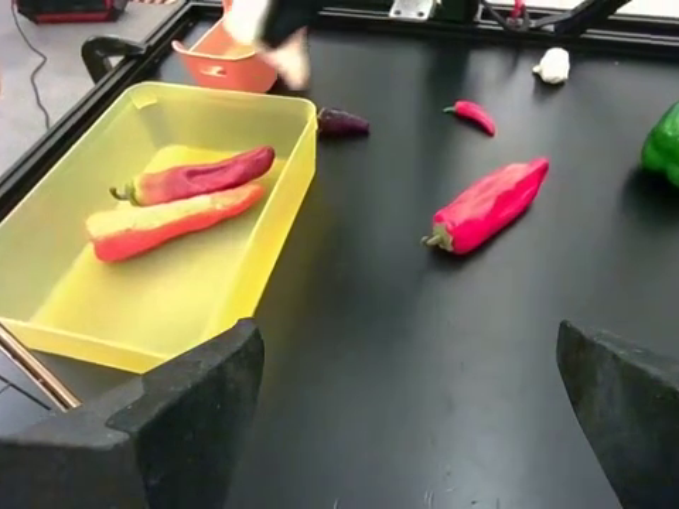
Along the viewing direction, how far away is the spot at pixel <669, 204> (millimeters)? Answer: That's 386 millimeters.
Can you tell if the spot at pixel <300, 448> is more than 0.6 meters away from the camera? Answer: no
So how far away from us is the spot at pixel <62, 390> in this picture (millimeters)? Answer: 197 millimeters or so.
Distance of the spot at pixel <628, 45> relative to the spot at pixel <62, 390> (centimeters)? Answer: Around 64.7 centimeters, point to point.
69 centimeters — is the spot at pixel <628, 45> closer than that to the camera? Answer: yes
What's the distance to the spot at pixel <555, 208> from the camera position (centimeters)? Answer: Close to 39.4 centimeters.
